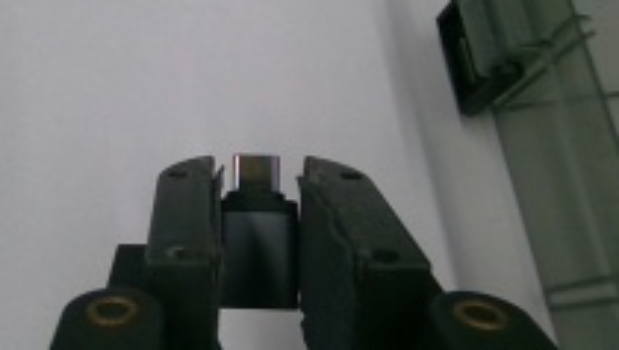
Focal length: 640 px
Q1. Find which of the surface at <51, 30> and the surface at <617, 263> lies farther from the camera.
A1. the surface at <51, 30>

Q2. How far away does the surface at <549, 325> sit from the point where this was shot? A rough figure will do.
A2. 16 cm

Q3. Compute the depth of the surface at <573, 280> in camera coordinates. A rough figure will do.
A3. 15 cm

